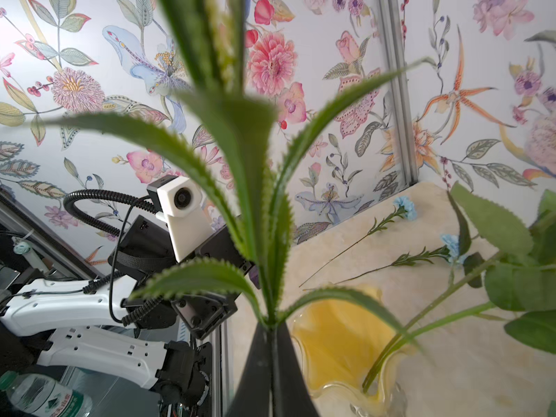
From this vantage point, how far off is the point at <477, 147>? 52 centimeters from the camera.
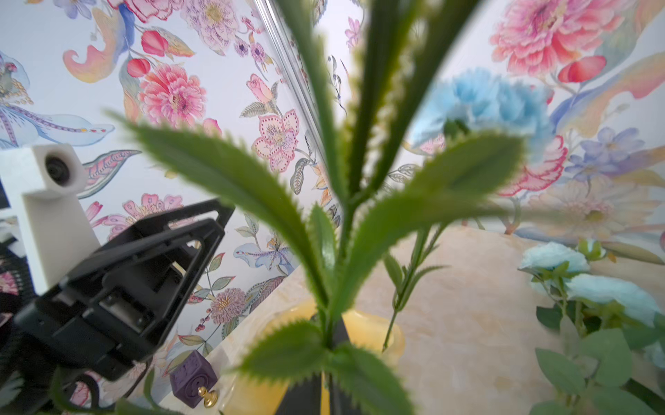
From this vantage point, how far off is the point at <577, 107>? 30 centimeters from the camera.
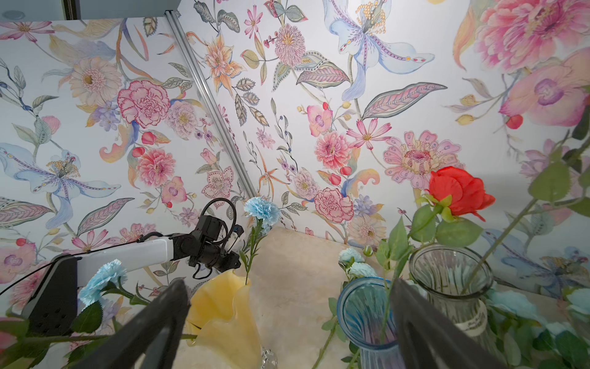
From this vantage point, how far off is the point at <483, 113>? 36 centimeters from the camera.
